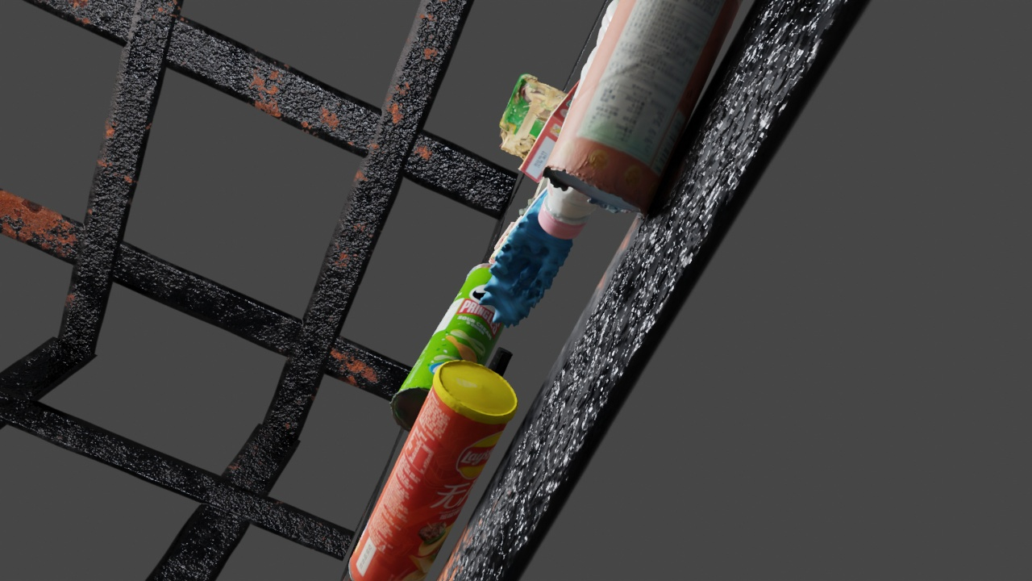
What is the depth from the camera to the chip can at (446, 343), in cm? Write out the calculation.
Edges: (490, 269), (396, 423)
Real size across the view ≈ 20.1 cm
Apparent size = √((490 - 396)² + (423 - 269)²) = 180 px
Focal length ≈ 740 px
Depth = focal length × real size / apparent size = 740 × 20.1 / 180 = 82.6 cm
